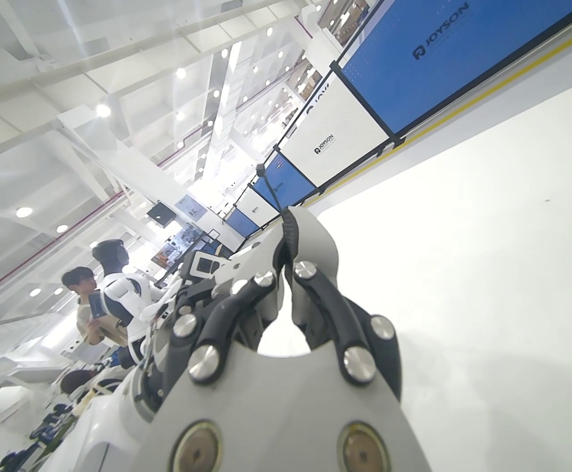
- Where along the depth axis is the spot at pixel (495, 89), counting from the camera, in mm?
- About 1383 millimeters.
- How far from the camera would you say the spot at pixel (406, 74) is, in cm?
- About 157.0 centimeters.
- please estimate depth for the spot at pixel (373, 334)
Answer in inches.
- About 2.7 inches.
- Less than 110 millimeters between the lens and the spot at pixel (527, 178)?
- No.
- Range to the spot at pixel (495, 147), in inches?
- About 12.7 inches.
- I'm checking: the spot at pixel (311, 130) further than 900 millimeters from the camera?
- Yes.
